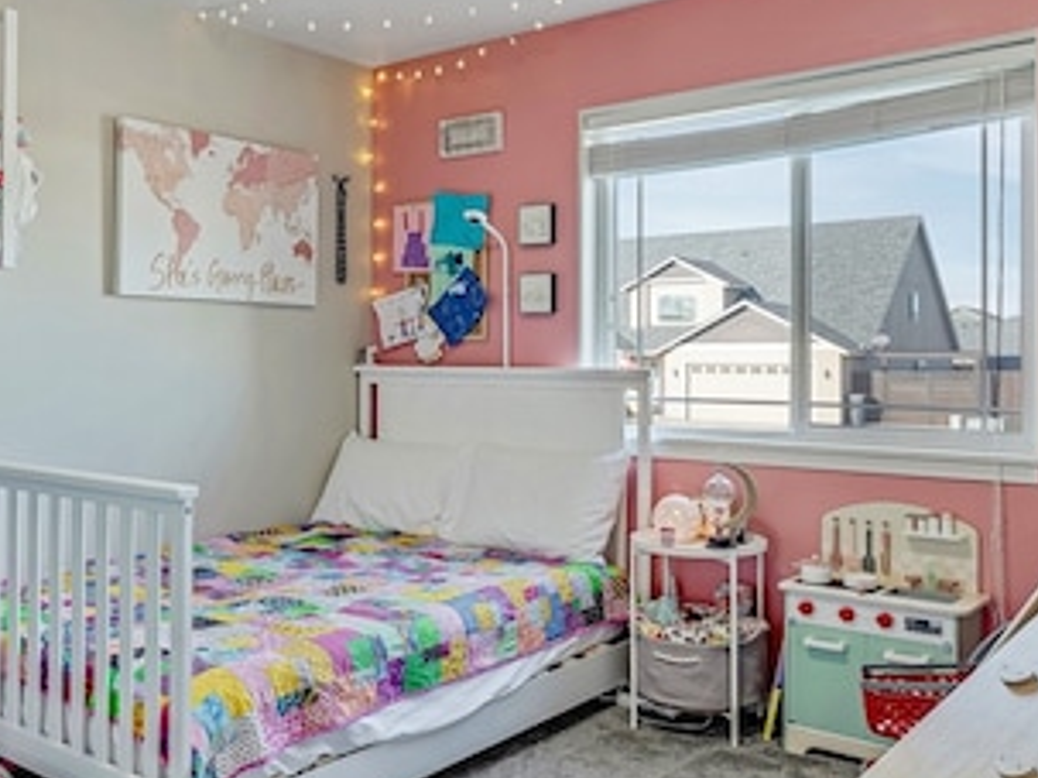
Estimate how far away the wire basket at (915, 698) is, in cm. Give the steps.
Edge pixels: (861, 674), (967, 674)
Physical size ≈ 27.9 cm
Size in pixels = 967 - 861 = 106 px
Focal length ≈ 1090 px
Depth = focal length * physical size / size in pixels = 1090 * 27.9 / 106 = 286.9 cm
